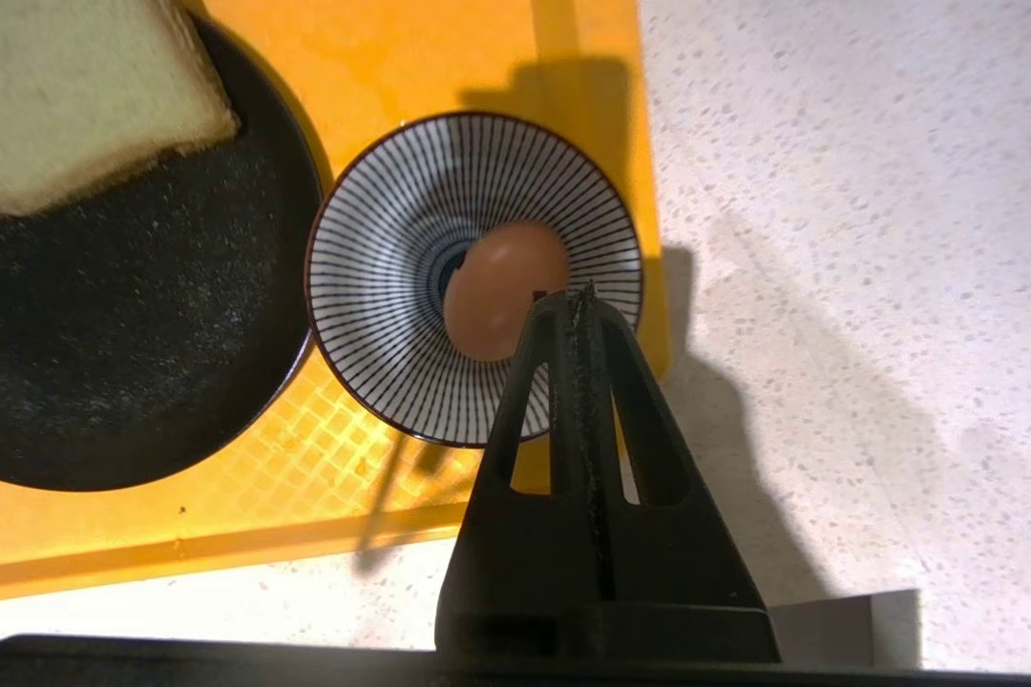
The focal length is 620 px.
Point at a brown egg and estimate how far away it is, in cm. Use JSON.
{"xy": [502, 288], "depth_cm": 22.9}
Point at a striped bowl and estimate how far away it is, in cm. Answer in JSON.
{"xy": [377, 285], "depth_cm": 24.2}
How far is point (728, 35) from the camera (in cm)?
27.0
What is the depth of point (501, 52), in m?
0.264
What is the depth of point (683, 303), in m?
0.282
